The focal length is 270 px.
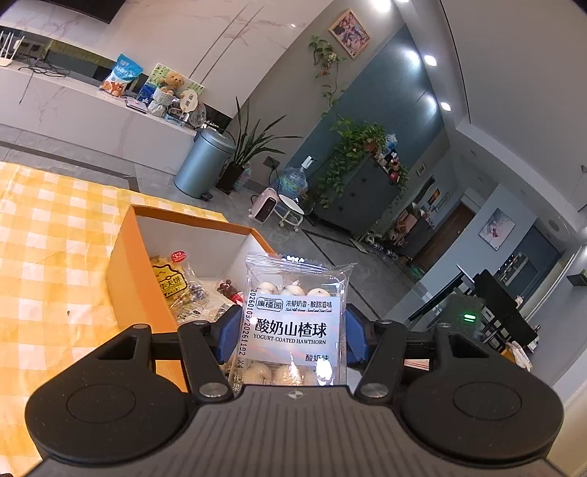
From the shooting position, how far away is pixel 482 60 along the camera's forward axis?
1.705m

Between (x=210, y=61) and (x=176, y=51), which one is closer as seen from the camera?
(x=176, y=51)

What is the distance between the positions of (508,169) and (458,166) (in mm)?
1566

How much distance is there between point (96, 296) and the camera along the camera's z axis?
25.0 centimetres

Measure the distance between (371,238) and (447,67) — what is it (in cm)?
258.5

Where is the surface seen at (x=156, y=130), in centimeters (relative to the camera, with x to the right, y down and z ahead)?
(-80.6, -66.4, 132.7)

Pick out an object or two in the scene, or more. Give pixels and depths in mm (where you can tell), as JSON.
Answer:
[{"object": "small cola bottle", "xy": [231, 290]}, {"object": "orange box", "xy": [124, 257], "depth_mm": 242}, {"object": "yellow checked cloth", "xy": [44, 238]}, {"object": "yellow biscuit bag", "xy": [170, 286], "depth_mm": 285}]

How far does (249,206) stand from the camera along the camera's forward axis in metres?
2.055

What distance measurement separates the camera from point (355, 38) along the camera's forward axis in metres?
1.829

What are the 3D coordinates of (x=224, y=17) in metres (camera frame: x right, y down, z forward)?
(-0.451, -1.433, 1.222)

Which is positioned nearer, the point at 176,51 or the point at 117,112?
the point at 117,112

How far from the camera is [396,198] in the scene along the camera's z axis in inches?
149.00

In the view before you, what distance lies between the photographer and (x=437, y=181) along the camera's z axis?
4.380 metres

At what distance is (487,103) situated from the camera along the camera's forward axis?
2.265 metres

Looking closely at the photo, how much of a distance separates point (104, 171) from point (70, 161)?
20.1cm

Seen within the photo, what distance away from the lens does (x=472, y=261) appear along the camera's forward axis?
341.0cm

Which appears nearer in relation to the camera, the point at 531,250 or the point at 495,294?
the point at 495,294

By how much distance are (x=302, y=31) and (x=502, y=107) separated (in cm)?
228.1
